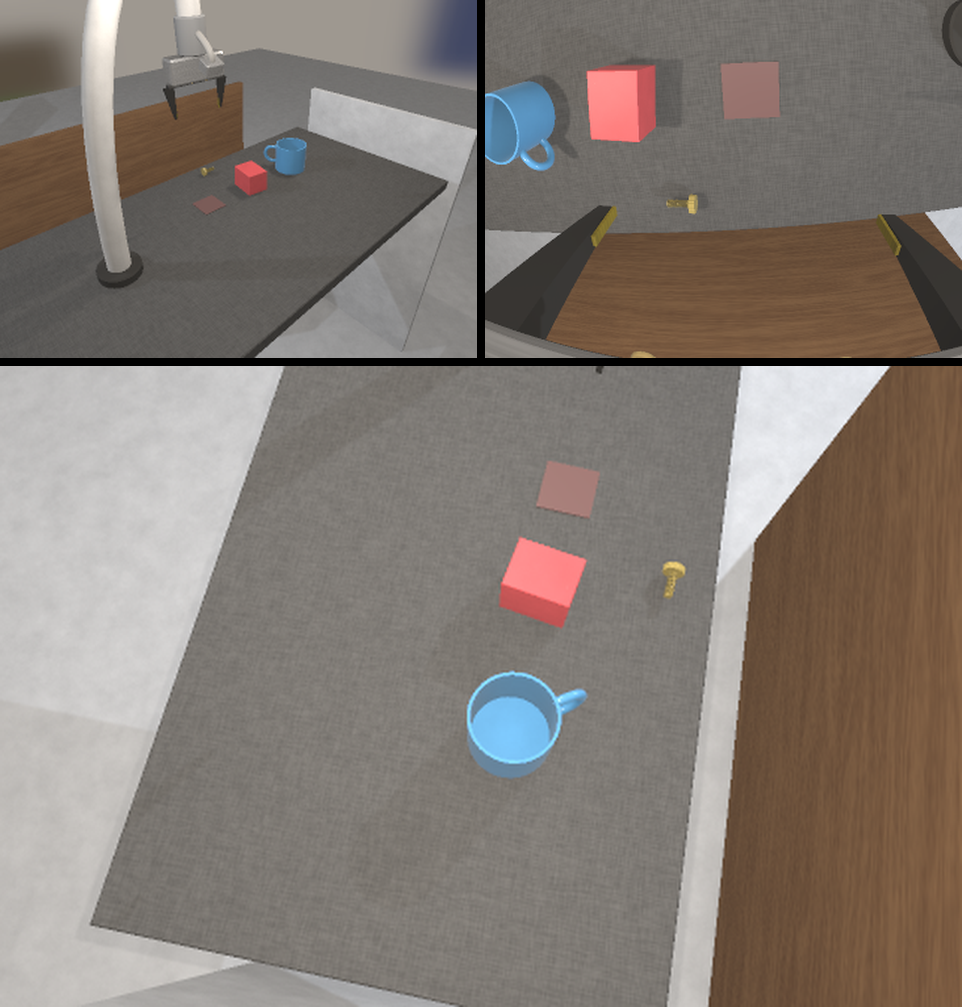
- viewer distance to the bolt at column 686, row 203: 39.5 centimetres
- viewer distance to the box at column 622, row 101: 30.4 centimetres
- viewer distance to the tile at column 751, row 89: 34.1 centimetres
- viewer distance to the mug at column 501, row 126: 36.9 centimetres
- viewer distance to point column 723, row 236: 96.9 centimetres
